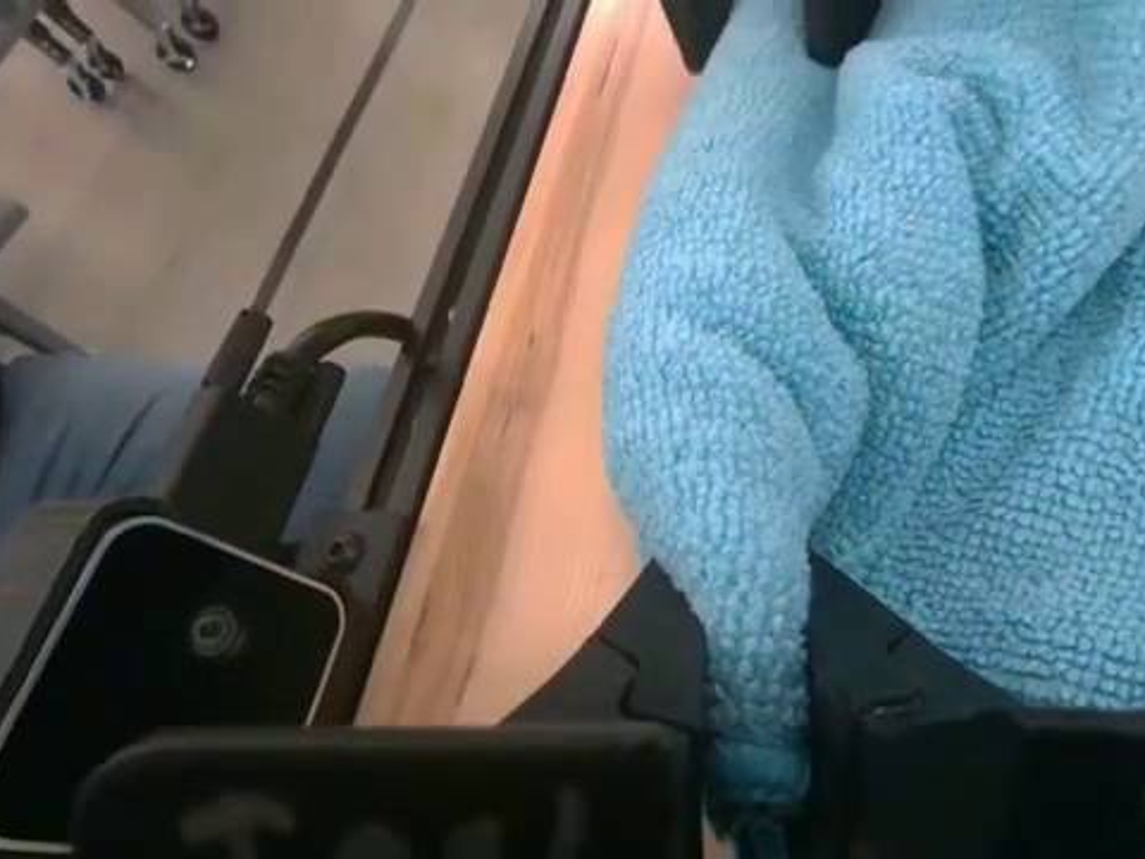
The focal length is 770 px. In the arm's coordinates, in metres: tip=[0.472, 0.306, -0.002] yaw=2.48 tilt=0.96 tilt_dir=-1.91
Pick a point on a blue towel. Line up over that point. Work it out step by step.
Blue towel: at (998, 313)
Where the gripper would land: (717, 562)
Error right in the picture ~ 0.043 m
Error up in the picture ~ 0.032 m
Picture right, in the arm's axes = (cos(yaw), sin(yaw)) = (cos(2.48), sin(2.48)) = (-0.789, 0.614)
Picture up, in the arm's axes = (-sin(yaw), cos(yaw)) = (-0.614, -0.789)
Move = error right * picture right + error up * picture up = 0.043 * (-0.789, 0.614) + 0.032 * (-0.614, -0.789) = (-0.054, 0.001) m
New position = tip + move = (0.472, 0.306) + (-0.054, 0.001) = (0.418, 0.307) m
Length of the move = sqrt((-0.054)**2 + 0.001**2) = 0.054 m
Lined up before the move (within 0.02 m)? 0.054 >= 0.02, so no
